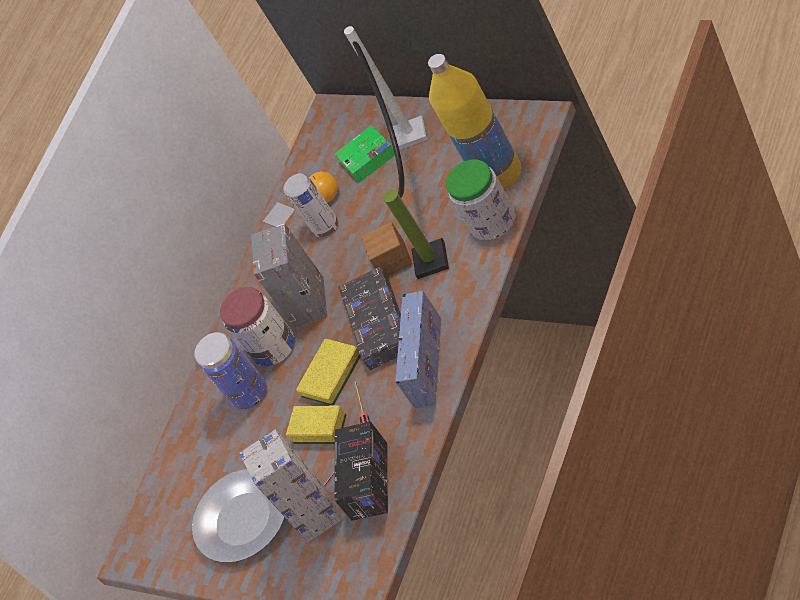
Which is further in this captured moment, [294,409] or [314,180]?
[314,180]

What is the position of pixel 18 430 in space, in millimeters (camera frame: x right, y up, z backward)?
(-662, -227, -3148)

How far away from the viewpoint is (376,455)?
2.96 meters

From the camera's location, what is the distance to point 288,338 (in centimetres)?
320.2

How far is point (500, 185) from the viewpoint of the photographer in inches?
123.52

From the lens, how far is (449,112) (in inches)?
121.24

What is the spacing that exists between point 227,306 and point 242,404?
0.17 meters

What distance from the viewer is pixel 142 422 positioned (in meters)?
3.45

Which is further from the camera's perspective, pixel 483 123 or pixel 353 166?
pixel 353 166

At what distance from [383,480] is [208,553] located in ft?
1.06

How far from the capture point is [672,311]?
2.95 metres

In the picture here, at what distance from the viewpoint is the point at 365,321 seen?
10.307 ft

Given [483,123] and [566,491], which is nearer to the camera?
[566,491]

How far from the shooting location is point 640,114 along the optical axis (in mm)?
4315

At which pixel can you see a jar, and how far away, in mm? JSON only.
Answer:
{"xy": [257, 326], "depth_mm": 3128}

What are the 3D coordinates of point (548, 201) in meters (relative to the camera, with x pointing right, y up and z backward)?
(0.298, 0.198, -3.638)

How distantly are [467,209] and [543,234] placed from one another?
0.66 metres

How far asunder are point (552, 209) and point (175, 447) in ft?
3.12
